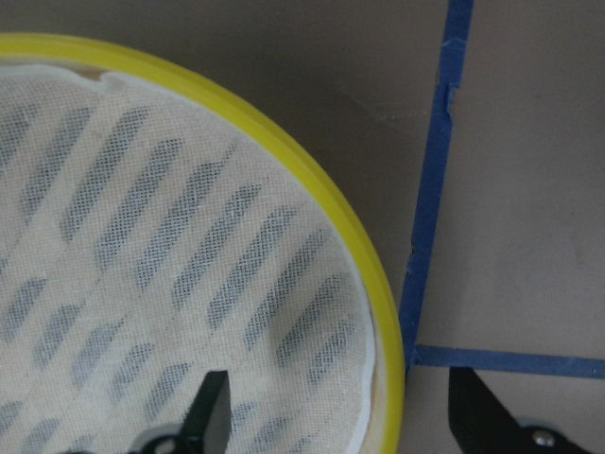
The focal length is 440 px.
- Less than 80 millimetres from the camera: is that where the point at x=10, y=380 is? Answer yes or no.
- no
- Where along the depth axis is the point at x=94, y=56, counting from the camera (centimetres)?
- 11.6 centimetres
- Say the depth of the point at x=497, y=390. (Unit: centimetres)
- 20.8 centimetres
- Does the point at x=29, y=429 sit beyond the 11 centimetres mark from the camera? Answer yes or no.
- yes
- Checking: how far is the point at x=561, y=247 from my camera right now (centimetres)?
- 19.4 centimetres
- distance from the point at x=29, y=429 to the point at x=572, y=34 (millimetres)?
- 272 millimetres
